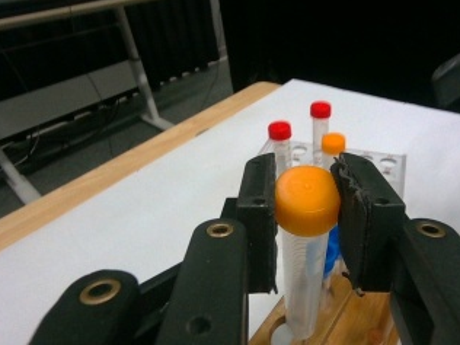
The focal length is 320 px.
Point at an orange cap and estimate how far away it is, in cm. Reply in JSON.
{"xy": [307, 192], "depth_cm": 8.8}
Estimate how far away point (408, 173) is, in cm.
41.8
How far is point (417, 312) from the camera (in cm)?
6.8
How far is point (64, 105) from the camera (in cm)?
154.2
